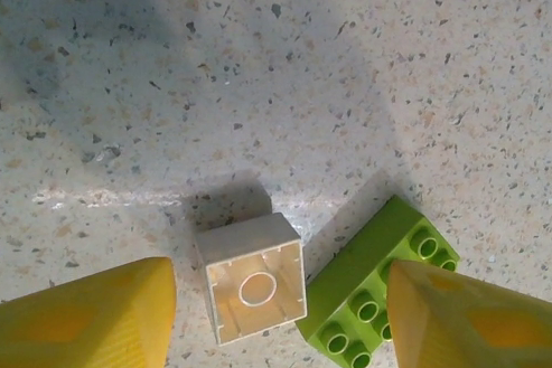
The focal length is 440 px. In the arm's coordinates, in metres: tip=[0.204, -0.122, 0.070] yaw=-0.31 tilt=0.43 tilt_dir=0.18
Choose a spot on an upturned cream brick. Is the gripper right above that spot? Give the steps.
Upturned cream brick: at (252, 291)
Spot straight below the gripper: (213, 178)
Gap right in the picture ≈ 0.007 m
Gap up in the picture ≈ -0.032 m
Picture right, in the arm's axes = (cos(yaw), sin(yaw)) = (cos(-0.31), sin(-0.31)) = (0.952, -0.305)
Picture up, in the arm's axes = (-sin(yaw), cos(yaw)) = (0.305, 0.952)
Move = gap right × picture right + gap up × picture up = 0.007 × (0.952, -0.305) + (-0.032) × (0.305, 0.952) = (-0.003, -0.033) m
New position = tip + move = (0.204, -0.122) + (-0.003, -0.033) = (0.201, -0.155) m
Length of the move = √((-0.003)² + (-0.033)²) = 0.033 m
Lined up (within 0.02 m)? 0.033 ≥ 0.02, so no
